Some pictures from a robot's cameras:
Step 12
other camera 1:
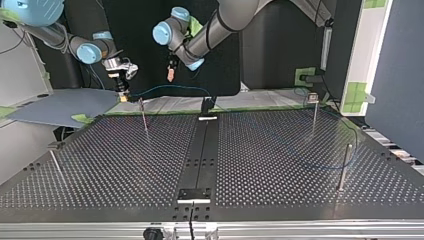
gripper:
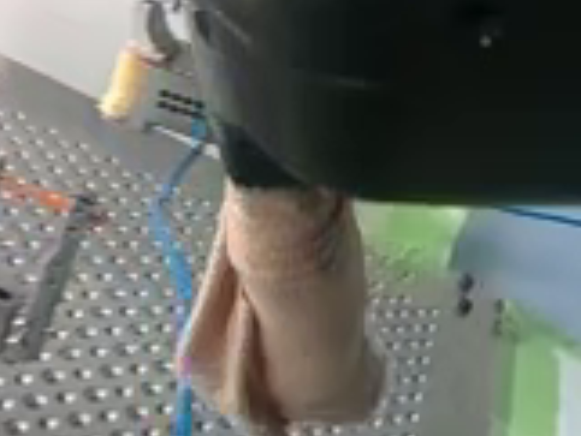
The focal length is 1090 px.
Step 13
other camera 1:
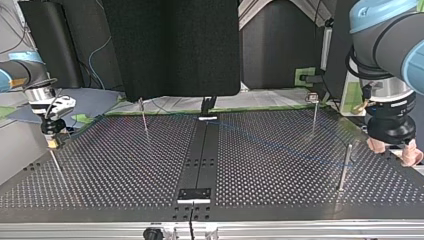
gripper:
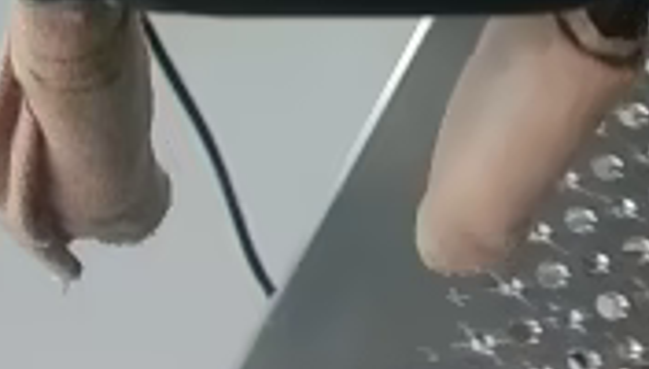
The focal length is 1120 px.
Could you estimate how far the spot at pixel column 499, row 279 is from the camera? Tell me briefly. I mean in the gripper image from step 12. Looks like 77.2 centimetres.
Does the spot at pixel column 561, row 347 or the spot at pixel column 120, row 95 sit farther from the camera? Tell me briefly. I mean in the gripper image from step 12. Farther: the spot at pixel column 561, row 347
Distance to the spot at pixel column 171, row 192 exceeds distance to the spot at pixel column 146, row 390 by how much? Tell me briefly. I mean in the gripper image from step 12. by 15.7 centimetres
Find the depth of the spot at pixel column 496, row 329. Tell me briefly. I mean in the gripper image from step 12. About 70.5 centimetres from the camera.
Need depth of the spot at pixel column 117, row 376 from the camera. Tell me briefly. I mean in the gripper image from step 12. Looks like 52.9 centimetres.
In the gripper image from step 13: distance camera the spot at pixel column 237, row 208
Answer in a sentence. It's roughly 40.1 centimetres from the lens.
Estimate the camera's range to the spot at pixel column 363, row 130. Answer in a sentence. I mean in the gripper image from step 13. Its depth is about 38.6 centimetres.
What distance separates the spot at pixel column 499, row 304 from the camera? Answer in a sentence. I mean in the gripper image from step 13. It's roughly 36.2 centimetres from the lens.
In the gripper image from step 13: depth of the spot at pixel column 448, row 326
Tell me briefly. 36.0 centimetres or so.
